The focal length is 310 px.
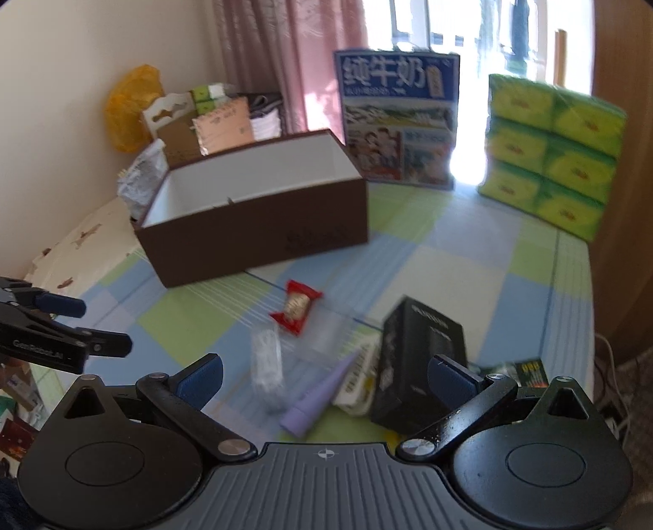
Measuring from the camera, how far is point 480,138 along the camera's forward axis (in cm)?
52.0

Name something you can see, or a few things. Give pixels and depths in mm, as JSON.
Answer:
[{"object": "purple tube", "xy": [322, 398], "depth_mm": 282}]

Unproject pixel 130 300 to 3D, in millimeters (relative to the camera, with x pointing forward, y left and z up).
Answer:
(453, 331, -56)

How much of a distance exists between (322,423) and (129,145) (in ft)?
5.70

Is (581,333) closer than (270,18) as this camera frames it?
Yes

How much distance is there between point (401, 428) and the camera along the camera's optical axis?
0.23m

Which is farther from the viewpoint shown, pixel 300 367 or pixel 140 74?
pixel 140 74

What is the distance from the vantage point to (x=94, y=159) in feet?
4.47

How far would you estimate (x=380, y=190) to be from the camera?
61.3 cm

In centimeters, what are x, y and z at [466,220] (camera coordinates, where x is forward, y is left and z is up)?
(51.1, -24.7, 8.1)

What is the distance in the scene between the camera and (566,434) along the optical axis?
48 millimetres

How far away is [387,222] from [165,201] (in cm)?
40.7

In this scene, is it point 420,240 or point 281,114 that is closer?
point 420,240

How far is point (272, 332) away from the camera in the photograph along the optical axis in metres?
0.32

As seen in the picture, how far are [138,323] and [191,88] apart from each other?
6.412 ft

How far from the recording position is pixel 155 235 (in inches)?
15.76

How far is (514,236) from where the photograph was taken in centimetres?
46.5

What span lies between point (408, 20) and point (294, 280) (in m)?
1.57
